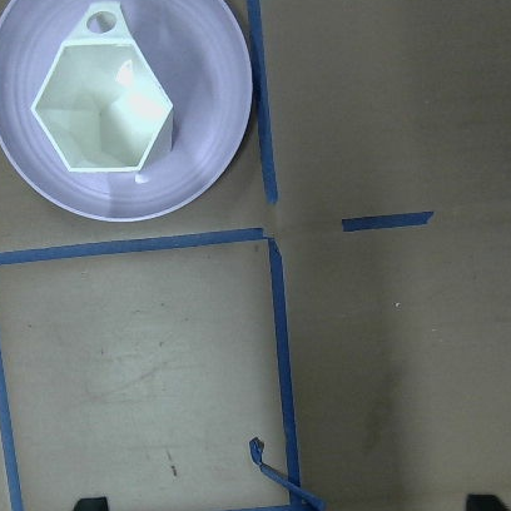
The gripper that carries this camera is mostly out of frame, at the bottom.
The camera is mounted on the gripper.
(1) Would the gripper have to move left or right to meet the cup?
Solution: left
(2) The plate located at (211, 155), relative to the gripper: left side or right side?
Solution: left
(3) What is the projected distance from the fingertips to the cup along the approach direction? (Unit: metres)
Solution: 0.313
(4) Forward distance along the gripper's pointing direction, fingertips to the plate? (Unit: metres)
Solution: 0.308
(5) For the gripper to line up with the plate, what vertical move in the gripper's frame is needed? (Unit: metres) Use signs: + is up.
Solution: 0.134
